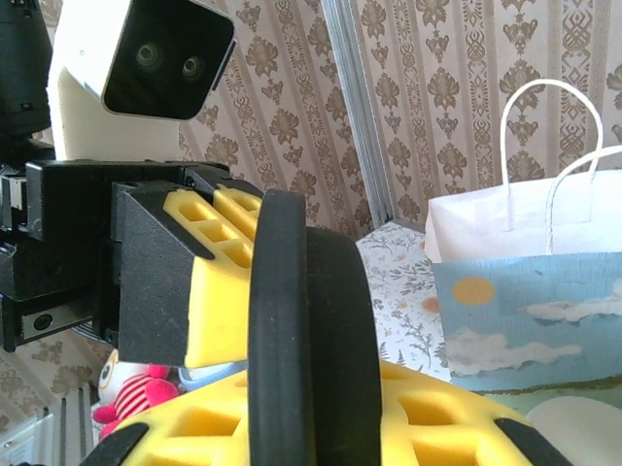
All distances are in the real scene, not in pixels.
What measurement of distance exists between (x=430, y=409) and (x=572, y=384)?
33.1 centimetres

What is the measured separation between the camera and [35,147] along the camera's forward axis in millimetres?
174

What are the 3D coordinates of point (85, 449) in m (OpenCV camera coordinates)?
(-0.348, 0.329, 0.570)

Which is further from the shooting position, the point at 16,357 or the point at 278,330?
the point at 16,357

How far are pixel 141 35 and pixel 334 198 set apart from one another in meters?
0.785

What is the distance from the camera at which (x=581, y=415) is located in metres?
0.280

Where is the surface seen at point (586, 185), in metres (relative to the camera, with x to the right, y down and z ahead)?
(0.248, -0.043, 0.342)

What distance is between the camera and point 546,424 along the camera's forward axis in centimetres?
28.6

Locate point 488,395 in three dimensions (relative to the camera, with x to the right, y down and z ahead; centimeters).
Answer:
(16.1, 15.0, 34.6)

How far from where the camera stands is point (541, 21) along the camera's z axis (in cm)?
48.4

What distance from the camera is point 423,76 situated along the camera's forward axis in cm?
68.0

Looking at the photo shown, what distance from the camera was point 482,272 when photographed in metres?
0.279

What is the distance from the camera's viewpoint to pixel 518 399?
339 mm

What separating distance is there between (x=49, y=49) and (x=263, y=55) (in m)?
0.601

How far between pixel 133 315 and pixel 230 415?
0.069 m

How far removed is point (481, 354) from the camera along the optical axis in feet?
1.059

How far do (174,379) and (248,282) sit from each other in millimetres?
565

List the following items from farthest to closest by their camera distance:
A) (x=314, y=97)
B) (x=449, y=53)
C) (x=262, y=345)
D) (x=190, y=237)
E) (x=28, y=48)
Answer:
(x=314, y=97), (x=449, y=53), (x=28, y=48), (x=190, y=237), (x=262, y=345)

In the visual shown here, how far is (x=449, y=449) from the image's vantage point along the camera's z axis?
5.6 centimetres

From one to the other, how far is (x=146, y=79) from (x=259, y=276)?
99mm

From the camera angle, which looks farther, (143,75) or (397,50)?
(397,50)

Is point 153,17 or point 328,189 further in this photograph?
point 328,189

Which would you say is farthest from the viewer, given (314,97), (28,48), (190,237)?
(314,97)
